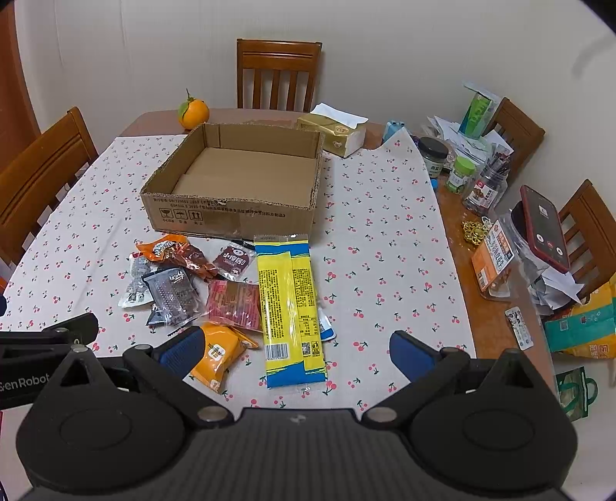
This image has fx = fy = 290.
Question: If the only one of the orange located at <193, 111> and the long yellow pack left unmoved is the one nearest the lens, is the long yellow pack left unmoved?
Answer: yes

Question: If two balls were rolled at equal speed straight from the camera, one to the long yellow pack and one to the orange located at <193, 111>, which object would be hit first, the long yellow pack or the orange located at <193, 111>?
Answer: the long yellow pack

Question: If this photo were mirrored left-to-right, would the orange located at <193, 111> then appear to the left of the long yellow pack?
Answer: no

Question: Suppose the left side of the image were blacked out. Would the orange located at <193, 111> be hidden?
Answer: yes

